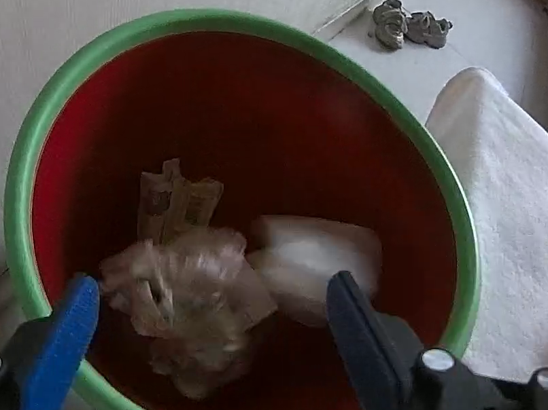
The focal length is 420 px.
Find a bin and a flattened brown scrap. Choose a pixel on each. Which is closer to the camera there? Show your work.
Bin: at (27, 181), depth ≈ 17.1 cm
Flattened brown scrap: at (173, 200), depth ≈ 34.7 cm
Comparison: 17.1 < 34.7
Closer to the camera: bin
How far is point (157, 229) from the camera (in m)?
0.349
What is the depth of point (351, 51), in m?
1.022
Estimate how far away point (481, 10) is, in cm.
141.3
